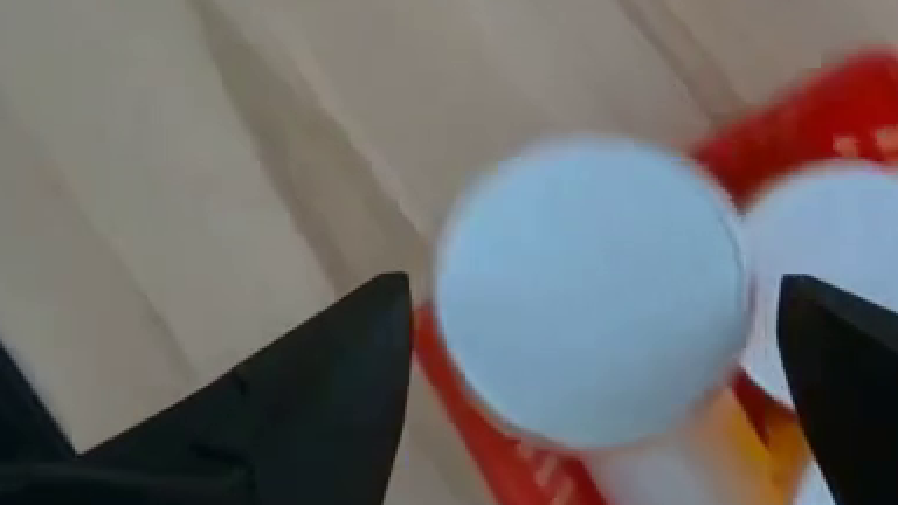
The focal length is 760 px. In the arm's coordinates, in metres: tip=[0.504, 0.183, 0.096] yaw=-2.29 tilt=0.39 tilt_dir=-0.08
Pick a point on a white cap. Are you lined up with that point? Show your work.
White cap: pixel (590, 293)
Where the gripper would land: (604, 302)
Gap right in the image ≈ -0.002 m
Gap up in the image ≈ 0.001 m
Image right, in the arm's axes = (cos(yaw), sin(yaw)) = (cos(-2.29), sin(-2.29)) = (-0.659, -0.752)
Image up, in the arm's axes = (-sin(yaw), cos(yaw)) = (0.752, -0.659)
Move = gap right × image right + gap up × image up = -0.002 × (-0.659, -0.752) + 0.001 × (0.752, -0.659) = (0.002, 0.001) m
New position = tip + move = (0.504, 0.183) + (0.002, 0.001) = (0.506, 0.184) m
Length of the move = √(0.002² + 0.001²) = 0.002 m
Lined up (within 0.02 m)? 0.002 < 0.02, so yes
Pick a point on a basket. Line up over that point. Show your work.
Basket: pixel (896, 122)
Where the gripper would land: (604, 302)
Gap right in the image ≈ 0.049 m
Gap up in the image ≈ 0.027 m
Image right, in the arm's axes = (cos(yaw), sin(yaw)) = (cos(-2.29), sin(-2.29)) = (-0.659, -0.752)
Image up, in the arm's axes = (-sin(yaw), cos(yaw)) = (0.752, -0.659)
Move = gap right × image right + gap up × image up = 0.049 × (-0.659, -0.752) + 0.027 × (0.752, -0.659) = (-0.012, -0.055) m
New position = tip + move = (0.504, 0.183) + (-0.012, -0.055) = (0.492, 0.128) m
Length of the move = √((-0.012)² + (-0.055)²) = 0.056 m
Lined up to begin with (within 0.02 m)? 0.056 ≥ 0.02, so no
